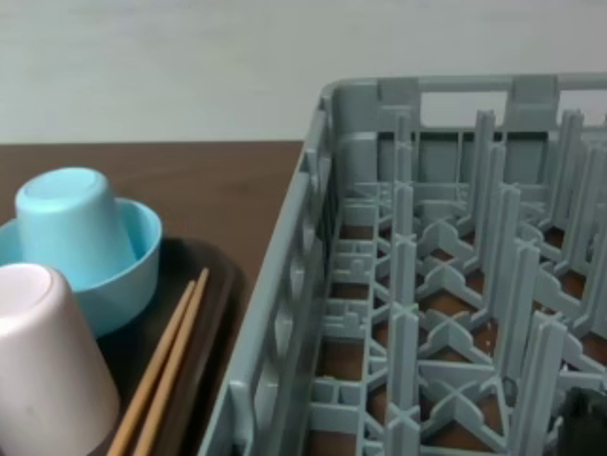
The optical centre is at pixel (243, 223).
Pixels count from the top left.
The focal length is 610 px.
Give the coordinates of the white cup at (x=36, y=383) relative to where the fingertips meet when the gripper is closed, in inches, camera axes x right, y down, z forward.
(-3.6, 1.4, 6.9)

